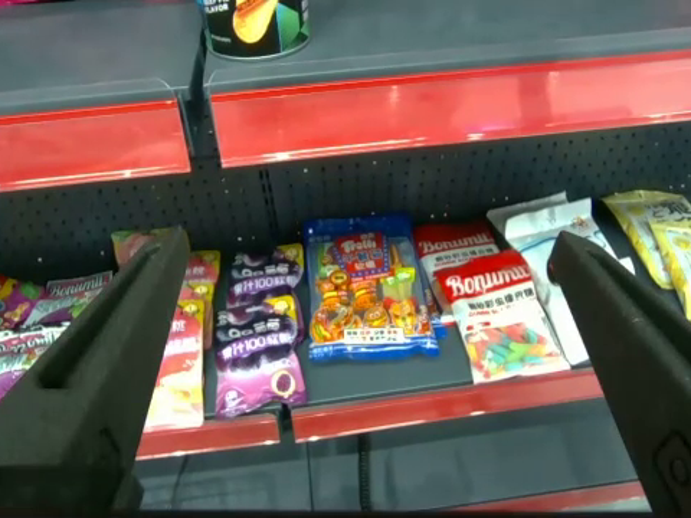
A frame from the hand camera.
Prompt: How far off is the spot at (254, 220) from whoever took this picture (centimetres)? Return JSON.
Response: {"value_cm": 71.8}

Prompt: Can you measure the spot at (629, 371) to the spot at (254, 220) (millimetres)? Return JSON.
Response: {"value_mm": 660}

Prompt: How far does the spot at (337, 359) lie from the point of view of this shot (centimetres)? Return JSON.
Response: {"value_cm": 59.5}

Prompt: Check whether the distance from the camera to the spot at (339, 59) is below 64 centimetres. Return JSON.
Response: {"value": true}

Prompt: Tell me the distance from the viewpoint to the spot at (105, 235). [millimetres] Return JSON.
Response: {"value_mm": 694}

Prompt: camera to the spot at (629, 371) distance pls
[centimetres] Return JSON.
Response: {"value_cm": 9.4}

